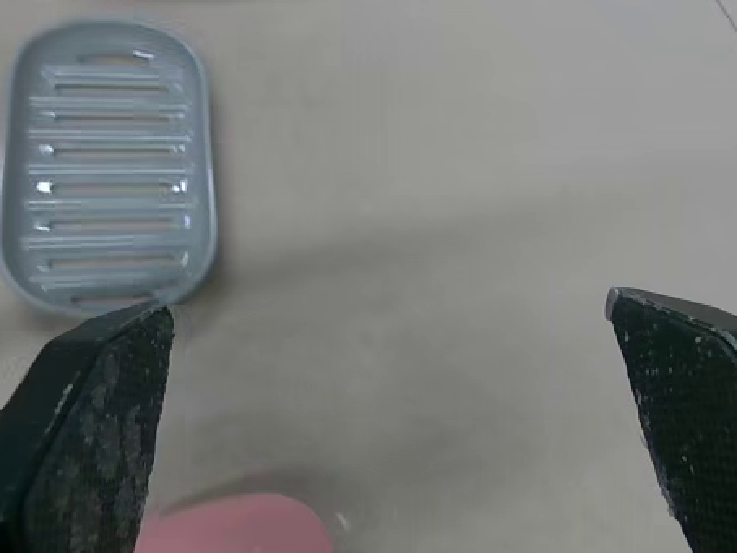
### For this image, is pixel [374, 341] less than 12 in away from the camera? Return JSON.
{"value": true}

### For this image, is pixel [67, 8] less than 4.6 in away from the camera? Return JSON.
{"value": false}

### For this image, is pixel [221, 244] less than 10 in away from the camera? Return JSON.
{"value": true}

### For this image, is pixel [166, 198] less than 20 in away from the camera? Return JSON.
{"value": true}

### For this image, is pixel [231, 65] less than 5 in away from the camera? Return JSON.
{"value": false}

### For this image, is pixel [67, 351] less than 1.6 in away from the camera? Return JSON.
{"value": false}

